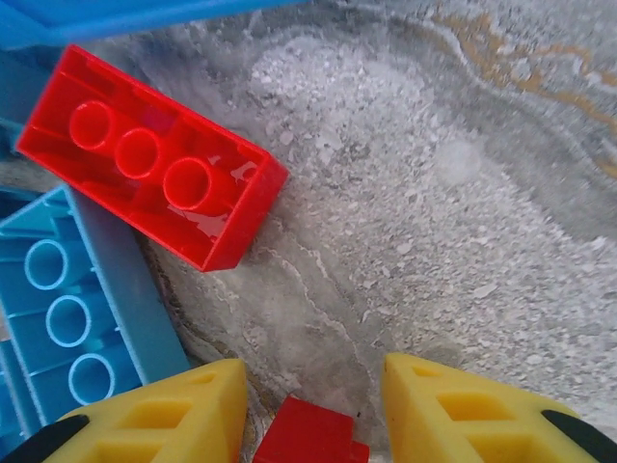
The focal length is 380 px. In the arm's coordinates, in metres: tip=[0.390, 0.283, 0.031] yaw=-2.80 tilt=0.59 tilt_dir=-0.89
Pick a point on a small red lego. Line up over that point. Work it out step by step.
Small red lego: pixel (308, 439)
Where the gripper would land: (322, 364)
Error right in the image ≈ -0.001 m
Error up in the image ≈ -0.015 m
Image right, in the arm's axes = (cos(yaw), sin(yaw)) = (cos(-2.80), sin(-2.80)) = (-0.942, -0.335)
Image up, in the arm's axes = (-sin(yaw), cos(yaw)) = (0.335, -0.942)
Move = error right × image right + error up × image up = -0.001 × (-0.942, -0.335) + (-0.015) × (0.335, -0.942) = (-0.004, 0.014) m
New position = tip + move = (0.390, 0.283) + (-0.004, 0.014) = (0.386, 0.297) m
Length of the move = √((-0.004)² + 0.014²) = 0.015 m
Lined up before moving (within 0.02 m)? 0.015 < 0.02, so yes
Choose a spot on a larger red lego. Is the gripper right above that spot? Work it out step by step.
Larger red lego: pixel (145, 159)
Where the gripper would land: (322, 364)
Error right in the image ≈ -0.040 m
Error up in the image ≈ 0.055 m
Image right, in the arm's axes = (cos(yaw), sin(yaw)) = (cos(-2.80), sin(-2.80)) = (-0.942, -0.335)
Image up, in the arm's axes = (-sin(yaw), cos(yaw)) = (0.335, -0.942)
Move = error right × image right + error up × image up = -0.040 × (-0.942, -0.335) + 0.055 × (0.335, -0.942) = (0.056, -0.038) m
New position = tip + move = (0.390, 0.283) + (0.056, -0.038) = (0.446, 0.245) m
Length of the move = √(0.056² + (-0.038)²) = 0.068 m
Lined up (within 0.02 m)? 0.068 ≥ 0.02, so no
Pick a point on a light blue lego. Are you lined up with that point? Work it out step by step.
Light blue lego: pixel (87, 309)
Where the gripper would land: (322, 364)
Error right in the image ≈ -0.054 m
Error up in the image ≈ 0.017 m
Image right, in the arm's axes = (cos(yaw), sin(yaw)) = (cos(-2.80), sin(-2.80)) = (-0.942, -0.335)
Image up, in the arm's axes = (-sin(yaw), cos(yaw)) = (0.335, -0.942)
Move = error right × image right + error up × image up = -0.054 × (-0.942, -0.335) + 0.017 × (0.335, -0.942) = (0.057, 0.002) m
New position = tip + move = (0.390, 0.283) + (0.057, 0.002) = (0.447, 0.285) m
Length of the move = √(0.057² + 0.002²) = 0.057 m
Lined up (within 0.02 m)? 0.057 ≥ 0.02, so no
